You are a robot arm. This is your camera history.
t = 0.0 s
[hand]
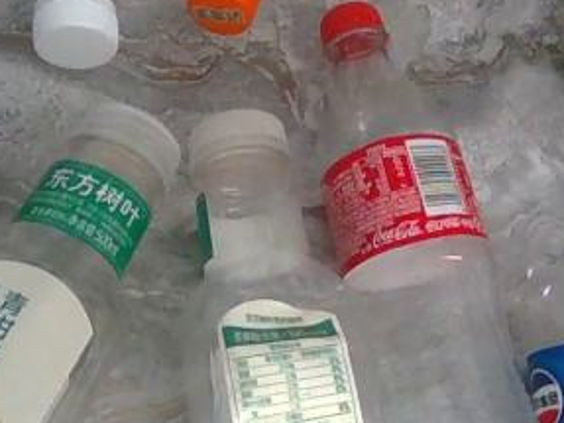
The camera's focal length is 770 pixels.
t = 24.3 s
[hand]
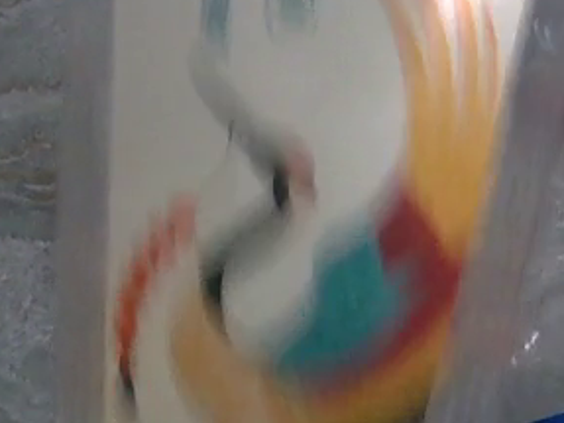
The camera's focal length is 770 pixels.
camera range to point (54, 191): 31.2 cm
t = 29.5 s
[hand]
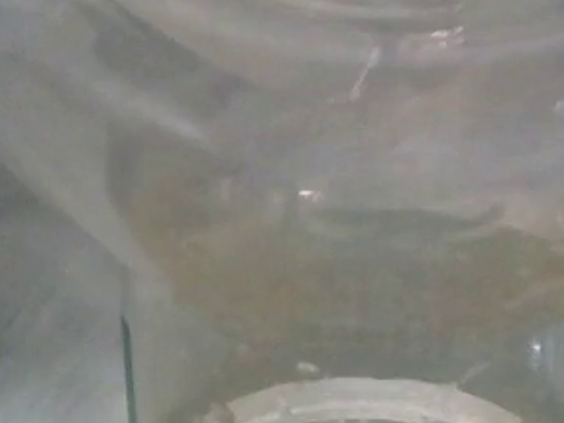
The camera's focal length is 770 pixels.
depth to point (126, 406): 17.2 cm
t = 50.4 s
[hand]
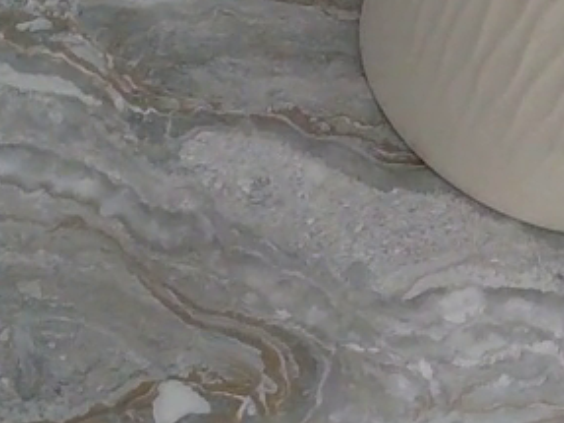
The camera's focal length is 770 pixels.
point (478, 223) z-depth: 37.2 cm
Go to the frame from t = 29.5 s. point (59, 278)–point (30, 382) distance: 2.3 cm
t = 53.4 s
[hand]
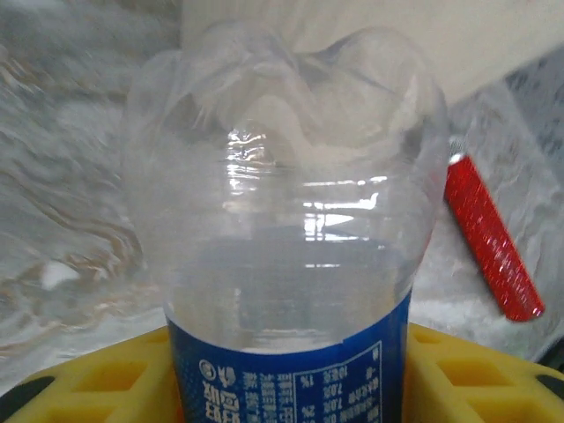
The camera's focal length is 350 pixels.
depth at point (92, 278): 24.4 cm
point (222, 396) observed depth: 5.8 cm
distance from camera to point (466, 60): 16.0 cm
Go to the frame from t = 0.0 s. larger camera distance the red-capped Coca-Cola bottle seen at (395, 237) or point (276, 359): the red-capped Coca-Cola bottle seen at (395, 237)
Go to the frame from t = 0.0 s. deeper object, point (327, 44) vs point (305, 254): point (327, 44)
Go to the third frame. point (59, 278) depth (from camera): 17.2 cm
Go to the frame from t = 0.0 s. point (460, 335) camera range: 28.6 cm
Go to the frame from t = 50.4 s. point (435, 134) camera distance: 36.4 cm
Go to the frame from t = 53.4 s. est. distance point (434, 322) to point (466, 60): 26.8 cm
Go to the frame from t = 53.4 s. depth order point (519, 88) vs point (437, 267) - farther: point (519, 88)
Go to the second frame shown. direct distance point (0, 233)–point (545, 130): 25.8 cm
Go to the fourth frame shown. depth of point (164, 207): 35.0 cm
